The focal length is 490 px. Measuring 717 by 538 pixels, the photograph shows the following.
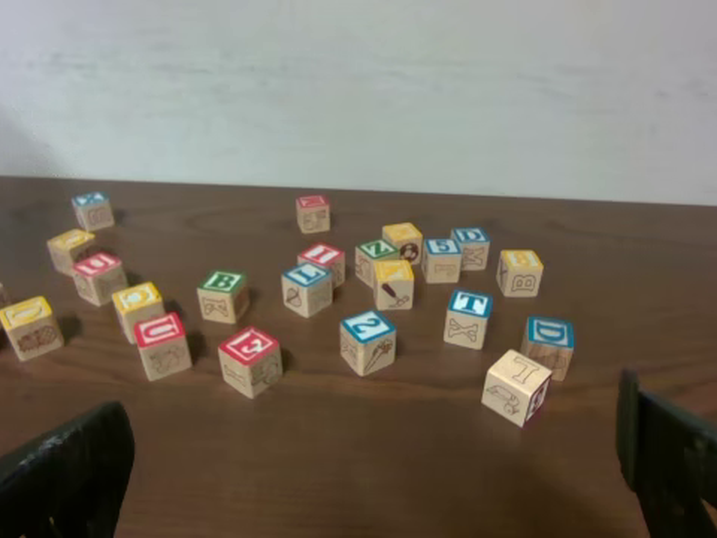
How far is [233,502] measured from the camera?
0.26 meters

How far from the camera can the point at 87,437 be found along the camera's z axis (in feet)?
0.26

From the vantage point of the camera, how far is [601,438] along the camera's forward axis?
29.5 cm

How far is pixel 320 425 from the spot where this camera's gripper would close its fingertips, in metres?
0.22

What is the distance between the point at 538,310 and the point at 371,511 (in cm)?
23.2

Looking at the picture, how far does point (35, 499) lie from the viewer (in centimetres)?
6.7

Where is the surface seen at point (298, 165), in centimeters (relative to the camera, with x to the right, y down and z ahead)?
(-7.6, -13.1, 61.3)

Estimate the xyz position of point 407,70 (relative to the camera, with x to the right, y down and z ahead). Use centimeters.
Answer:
(5.5, -22.4, 54.4)

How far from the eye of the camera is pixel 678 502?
0.08 m

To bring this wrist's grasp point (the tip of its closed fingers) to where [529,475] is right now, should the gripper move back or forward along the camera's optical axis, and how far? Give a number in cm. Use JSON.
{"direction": "forward", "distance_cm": 17.8}

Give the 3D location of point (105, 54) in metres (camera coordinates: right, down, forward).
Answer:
(-0.293, -0.248, 0.562)

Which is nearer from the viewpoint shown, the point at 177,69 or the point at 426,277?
the point at 426,277

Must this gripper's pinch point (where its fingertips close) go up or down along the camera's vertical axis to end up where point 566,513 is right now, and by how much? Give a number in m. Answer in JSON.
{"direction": "down", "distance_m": 0.095}

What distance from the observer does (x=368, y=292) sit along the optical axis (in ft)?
1.40

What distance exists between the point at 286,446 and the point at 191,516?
62mm

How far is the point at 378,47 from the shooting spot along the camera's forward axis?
0.53m

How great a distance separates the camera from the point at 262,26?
20.97 inches

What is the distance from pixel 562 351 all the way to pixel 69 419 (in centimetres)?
32.3

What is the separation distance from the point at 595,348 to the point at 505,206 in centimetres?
25.5

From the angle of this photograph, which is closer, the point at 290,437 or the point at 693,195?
the point at 290,437

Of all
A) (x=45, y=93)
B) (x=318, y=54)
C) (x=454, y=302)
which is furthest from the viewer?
(x=45, y=93)

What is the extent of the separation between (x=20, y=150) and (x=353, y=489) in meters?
0.63

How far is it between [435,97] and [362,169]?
123mm

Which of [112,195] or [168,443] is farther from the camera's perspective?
[112,195]

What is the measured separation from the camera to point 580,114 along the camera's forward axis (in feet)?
1.81

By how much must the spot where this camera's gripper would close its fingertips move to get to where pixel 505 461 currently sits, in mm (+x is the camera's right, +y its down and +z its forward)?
(85, 78, 187)

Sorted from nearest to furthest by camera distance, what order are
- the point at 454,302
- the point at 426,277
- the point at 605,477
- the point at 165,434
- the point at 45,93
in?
the point at 605,477
the point at 165,434
the point at 454,302
the point at 426,277
the point at 45,93
